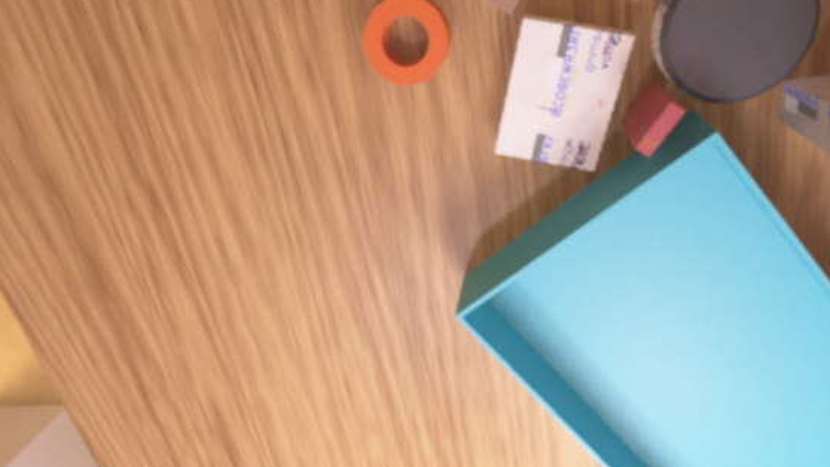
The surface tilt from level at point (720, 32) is 0 deg.
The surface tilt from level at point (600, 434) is 90 deg.
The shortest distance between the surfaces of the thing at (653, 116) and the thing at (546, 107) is 1.1 cm.
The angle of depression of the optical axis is 64 deg.
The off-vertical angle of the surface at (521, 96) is 90 deg.
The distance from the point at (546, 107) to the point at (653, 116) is 7.0 cm.
